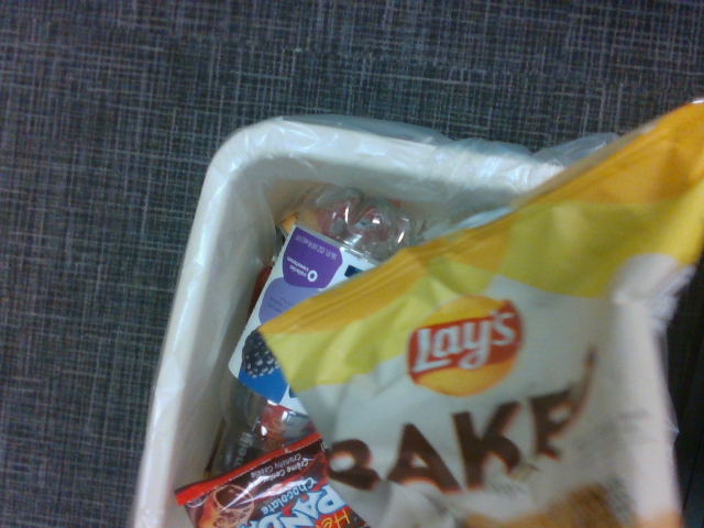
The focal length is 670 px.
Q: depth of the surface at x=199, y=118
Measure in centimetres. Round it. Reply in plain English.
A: 32 centimetres.
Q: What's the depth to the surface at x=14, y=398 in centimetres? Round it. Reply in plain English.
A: About 33 centimetres.
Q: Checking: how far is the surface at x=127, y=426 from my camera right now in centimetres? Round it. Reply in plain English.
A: Approximately 33 centimetres.
